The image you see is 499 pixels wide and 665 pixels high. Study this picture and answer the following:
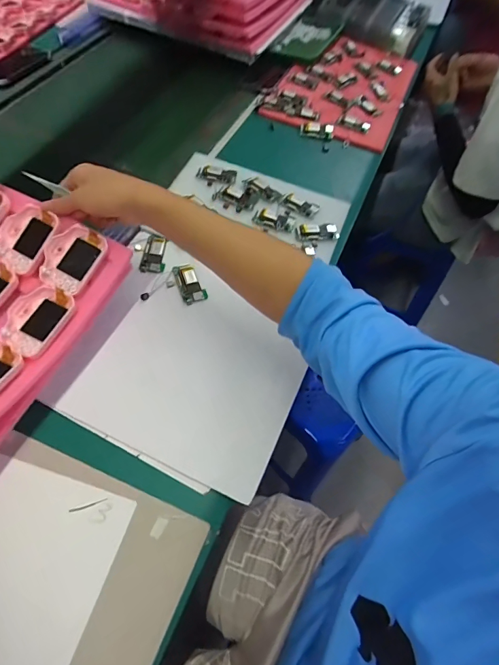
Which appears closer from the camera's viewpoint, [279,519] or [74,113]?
[279,519]

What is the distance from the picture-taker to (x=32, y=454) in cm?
45.6

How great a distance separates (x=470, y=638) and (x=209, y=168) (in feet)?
2.359

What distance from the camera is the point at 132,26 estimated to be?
0.968 metres

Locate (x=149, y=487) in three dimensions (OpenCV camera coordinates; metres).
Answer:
(-0.119, 0.183, 0.451)

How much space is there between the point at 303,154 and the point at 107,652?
90.7 centimetres

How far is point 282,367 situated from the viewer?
1.910 ft

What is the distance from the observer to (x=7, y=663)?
368mm

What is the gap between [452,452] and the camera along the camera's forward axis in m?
0.254

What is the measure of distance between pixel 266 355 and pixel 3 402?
34.0 centimetres

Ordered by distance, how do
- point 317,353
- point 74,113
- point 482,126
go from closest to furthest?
point 317,353 < point 482,126 < point 74,113

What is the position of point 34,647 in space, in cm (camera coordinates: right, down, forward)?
(-21.5, 31.4, 37.9)

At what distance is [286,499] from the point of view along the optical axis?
63.8 centimetres

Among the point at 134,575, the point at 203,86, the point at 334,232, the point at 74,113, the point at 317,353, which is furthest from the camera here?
the point at 203,86

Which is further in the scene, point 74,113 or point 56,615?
point 74,113

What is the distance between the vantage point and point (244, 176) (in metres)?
0.704

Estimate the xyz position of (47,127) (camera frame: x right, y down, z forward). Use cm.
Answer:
(-42.6, -43.2, 80.0)

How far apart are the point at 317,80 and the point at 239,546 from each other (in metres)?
0.986

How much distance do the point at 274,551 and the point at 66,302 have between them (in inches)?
17.28

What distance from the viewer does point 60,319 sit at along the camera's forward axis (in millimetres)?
437

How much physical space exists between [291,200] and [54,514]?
0.592 m

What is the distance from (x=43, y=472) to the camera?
1.469 ft
